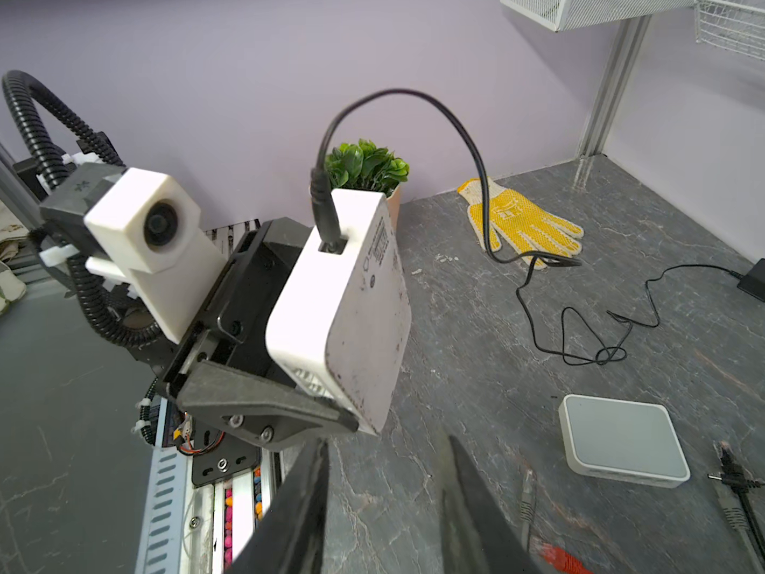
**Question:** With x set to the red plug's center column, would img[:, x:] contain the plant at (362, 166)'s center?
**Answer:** no

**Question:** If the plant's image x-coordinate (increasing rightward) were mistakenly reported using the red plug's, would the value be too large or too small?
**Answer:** too large

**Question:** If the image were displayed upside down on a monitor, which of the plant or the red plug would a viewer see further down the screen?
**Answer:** the plant

